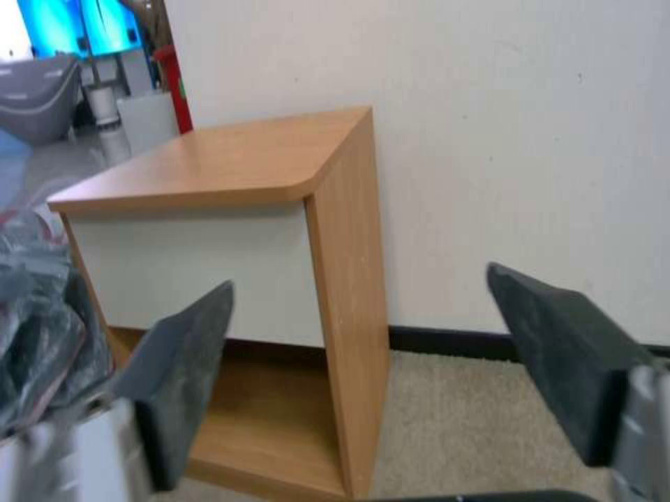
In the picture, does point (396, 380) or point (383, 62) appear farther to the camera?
point (396, 380)

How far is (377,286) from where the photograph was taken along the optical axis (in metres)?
0.670

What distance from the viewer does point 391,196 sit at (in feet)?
2.406

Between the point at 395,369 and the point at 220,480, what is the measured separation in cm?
41.8

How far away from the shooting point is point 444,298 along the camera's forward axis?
795mm

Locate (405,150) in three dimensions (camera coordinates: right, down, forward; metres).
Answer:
(0.140, -0.157, 0.692)

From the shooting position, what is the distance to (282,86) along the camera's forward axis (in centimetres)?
70.3

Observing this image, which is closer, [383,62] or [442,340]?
[383,62]

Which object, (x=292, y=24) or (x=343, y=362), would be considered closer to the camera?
(x=343, y=362)

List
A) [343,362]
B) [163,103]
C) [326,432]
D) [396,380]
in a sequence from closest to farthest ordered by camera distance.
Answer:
[343,362], [326,432], [396,380], [163,103]

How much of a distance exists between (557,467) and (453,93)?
0.539 metres

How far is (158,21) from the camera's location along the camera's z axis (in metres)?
1.160

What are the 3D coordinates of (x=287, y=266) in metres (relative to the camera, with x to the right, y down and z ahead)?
(-0.059, 0.013, 0.415)

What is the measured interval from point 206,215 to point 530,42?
57.0 centimetres

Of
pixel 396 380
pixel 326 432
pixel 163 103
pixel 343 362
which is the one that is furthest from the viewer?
pixel 163 103

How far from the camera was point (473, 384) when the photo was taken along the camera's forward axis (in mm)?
753

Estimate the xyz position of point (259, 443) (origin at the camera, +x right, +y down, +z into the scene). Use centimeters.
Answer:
(-14.0, 26.2, 62.0)

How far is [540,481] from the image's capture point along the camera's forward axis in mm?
578

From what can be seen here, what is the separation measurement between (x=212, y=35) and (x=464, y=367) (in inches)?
30.70

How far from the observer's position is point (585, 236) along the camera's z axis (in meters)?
0.669

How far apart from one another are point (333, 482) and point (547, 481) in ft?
1.205

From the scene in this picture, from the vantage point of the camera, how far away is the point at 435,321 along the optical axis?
2.709 feet

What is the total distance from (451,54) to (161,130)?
90.3cm
